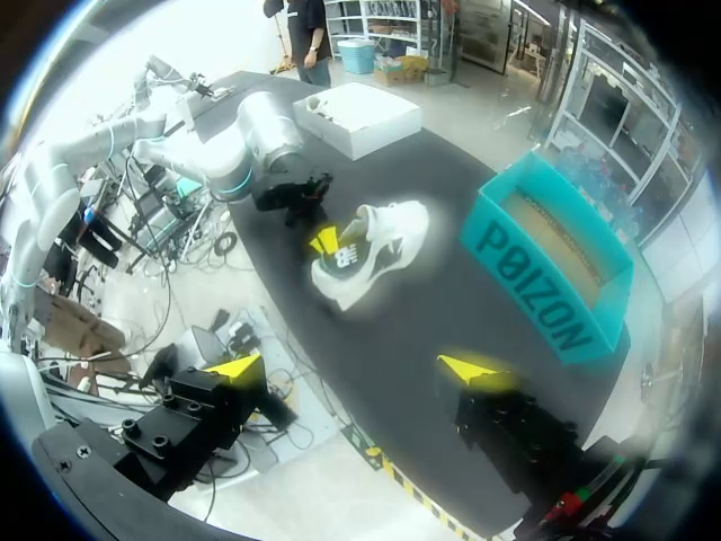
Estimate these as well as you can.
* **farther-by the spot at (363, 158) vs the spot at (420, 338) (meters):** 0.23
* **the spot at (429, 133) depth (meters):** 0.68
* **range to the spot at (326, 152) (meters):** 0.68
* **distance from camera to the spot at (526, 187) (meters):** 0.50
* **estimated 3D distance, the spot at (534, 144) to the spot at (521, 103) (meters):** 1.35
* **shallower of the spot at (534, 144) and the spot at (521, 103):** spot at (534, 144)
